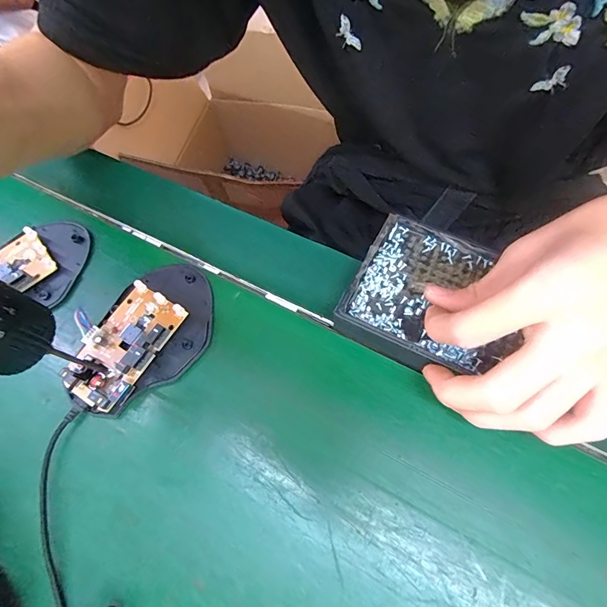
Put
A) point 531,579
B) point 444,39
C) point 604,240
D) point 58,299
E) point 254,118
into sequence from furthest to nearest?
point 254,118 → point 58,299 → point 444,39 → point 531,579 → point 604,240

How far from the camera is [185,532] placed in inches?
8.41

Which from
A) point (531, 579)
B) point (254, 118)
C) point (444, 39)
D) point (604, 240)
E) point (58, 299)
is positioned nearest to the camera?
point (604, 240)

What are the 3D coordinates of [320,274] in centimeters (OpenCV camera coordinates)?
(1.2, -2.0, 26.9)

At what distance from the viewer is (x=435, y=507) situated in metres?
0.207

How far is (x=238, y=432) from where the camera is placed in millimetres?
232

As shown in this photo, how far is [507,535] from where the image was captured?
200 millimetres

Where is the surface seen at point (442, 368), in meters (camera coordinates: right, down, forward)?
(0.076, 0.036, 0.210)

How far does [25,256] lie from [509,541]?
1.178ft

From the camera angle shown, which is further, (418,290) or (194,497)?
(418,290)

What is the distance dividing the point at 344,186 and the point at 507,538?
1.044 feet

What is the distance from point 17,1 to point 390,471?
2.822ft

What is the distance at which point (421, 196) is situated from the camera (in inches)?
14.31

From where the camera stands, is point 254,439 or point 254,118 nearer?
point 254,439

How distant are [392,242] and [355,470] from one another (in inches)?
5.82

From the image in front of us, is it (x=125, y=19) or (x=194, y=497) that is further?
(x=125, y=19)

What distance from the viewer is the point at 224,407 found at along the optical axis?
0.786 feet

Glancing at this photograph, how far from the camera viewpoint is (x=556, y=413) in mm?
177

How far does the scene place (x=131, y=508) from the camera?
0.731ft

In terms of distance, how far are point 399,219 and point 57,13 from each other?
278mm

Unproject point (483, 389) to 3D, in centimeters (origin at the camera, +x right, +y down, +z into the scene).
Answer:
(8.3, 4.0, 17.7)

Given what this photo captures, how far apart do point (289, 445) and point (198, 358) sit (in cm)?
8.1

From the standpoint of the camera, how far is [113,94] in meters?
0.335
